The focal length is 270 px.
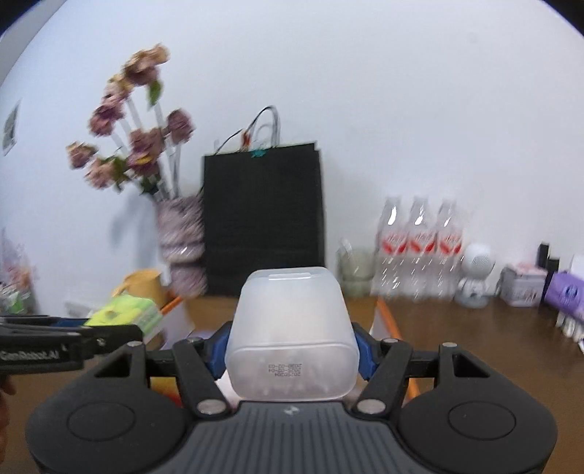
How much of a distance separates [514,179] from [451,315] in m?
0.371

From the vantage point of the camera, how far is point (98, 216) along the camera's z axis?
78.6cm

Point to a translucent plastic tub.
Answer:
(290, 328)

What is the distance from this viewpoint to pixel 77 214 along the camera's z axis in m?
0.813

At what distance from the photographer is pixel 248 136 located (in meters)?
0.537

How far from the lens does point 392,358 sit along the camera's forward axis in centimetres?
8.0

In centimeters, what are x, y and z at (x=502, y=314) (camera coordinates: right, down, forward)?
(44.0, 10.9, 43.9)

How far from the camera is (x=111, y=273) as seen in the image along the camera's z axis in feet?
2.717

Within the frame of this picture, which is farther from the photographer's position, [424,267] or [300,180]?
[424,267]

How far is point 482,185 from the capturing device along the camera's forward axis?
0.494m

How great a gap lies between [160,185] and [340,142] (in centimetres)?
41.6

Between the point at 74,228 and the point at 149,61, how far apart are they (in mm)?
858

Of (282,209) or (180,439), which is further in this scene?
(282,209)

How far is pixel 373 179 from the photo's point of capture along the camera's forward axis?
55.9 cm

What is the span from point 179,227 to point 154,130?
0.734 feet

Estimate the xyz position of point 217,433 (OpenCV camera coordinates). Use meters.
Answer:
(-0.015, 0.035, 0.046)

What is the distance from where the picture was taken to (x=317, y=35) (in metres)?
0.487
